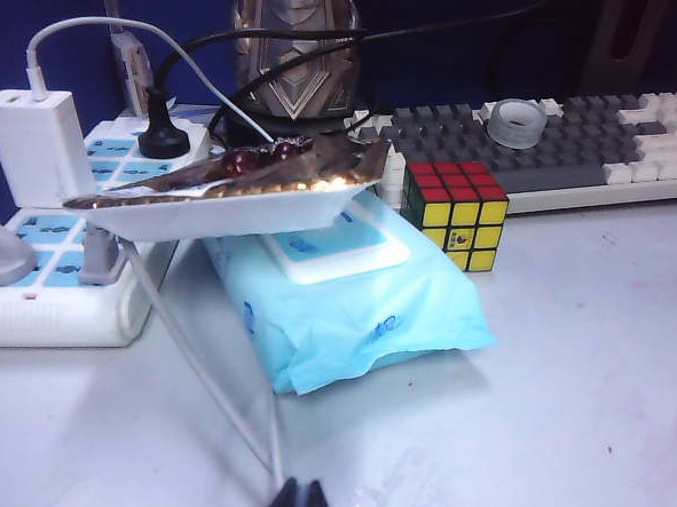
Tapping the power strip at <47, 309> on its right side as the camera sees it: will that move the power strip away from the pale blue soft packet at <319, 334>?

yes

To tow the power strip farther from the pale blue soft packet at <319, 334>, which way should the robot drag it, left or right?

left

